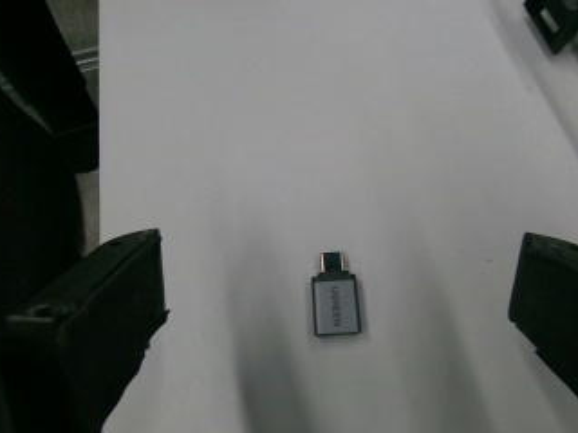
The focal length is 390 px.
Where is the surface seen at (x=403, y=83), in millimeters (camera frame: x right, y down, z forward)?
(47, -54, 158)

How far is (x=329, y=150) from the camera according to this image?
0.493ft

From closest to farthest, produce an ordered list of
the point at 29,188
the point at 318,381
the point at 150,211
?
the point at 318,381, the point at 150,211, the point at 29,188

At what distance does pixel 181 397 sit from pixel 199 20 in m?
0.16

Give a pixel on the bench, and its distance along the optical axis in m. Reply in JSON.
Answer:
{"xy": [322, 136], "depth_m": 0.153}

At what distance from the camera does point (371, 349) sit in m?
0.12

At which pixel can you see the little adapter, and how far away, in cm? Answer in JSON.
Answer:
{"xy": [336, 302], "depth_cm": 12.1}

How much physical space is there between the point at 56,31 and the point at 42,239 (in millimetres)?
249

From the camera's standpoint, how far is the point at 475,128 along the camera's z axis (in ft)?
0.48

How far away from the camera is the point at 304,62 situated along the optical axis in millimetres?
168

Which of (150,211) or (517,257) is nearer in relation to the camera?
(517,257)

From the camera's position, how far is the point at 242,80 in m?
0.17

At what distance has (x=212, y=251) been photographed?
0.461 ft

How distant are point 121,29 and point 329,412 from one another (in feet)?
0.62

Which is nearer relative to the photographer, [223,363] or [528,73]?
[223,363]

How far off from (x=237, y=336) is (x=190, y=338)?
16mm

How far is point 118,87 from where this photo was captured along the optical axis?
0.574 ft

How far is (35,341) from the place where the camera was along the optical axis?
56 mm

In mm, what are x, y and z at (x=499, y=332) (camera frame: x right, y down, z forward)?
(65, 36, 118)
